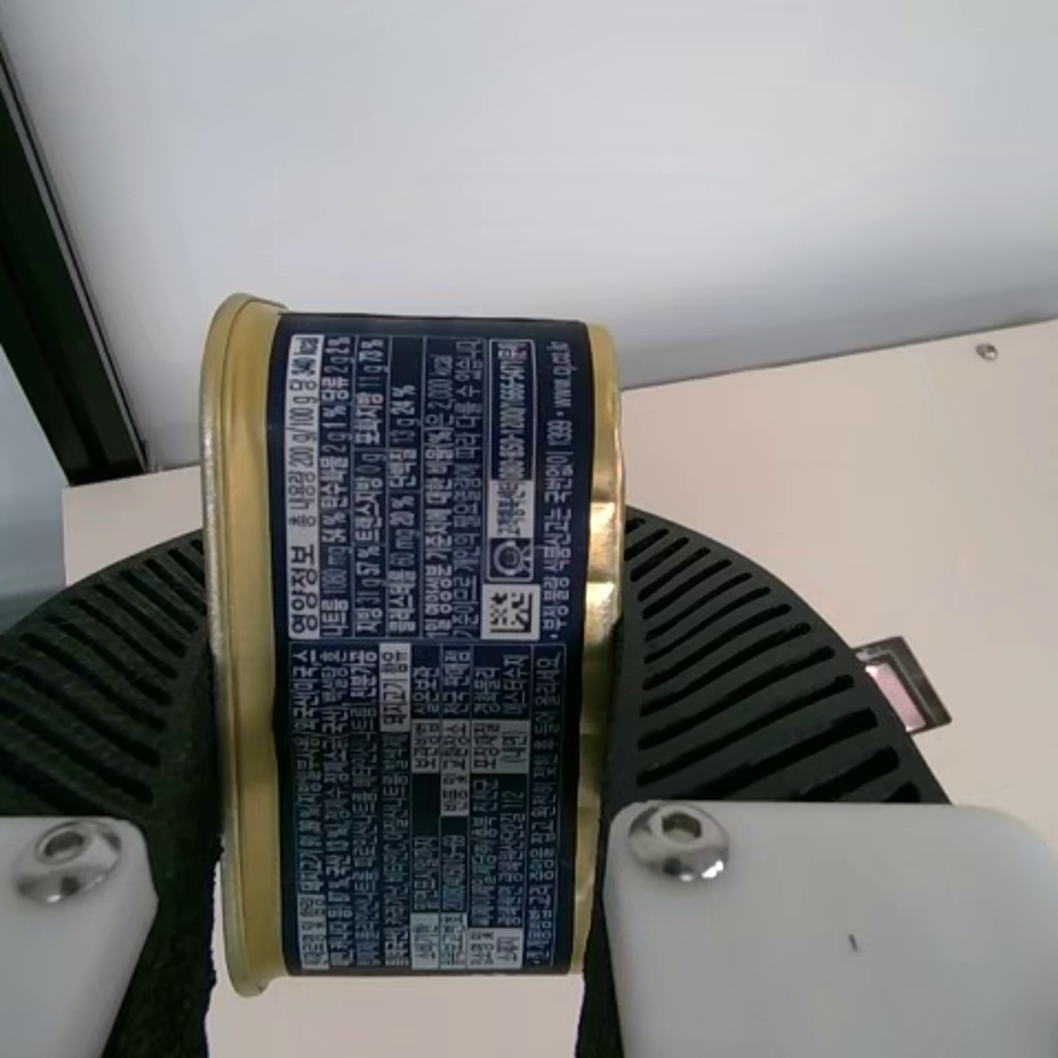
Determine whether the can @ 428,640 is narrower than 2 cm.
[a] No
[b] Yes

a

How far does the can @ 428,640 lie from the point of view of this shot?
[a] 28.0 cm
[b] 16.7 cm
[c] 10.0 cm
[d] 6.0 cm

c

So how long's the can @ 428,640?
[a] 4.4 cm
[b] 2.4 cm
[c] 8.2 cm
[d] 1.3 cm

c

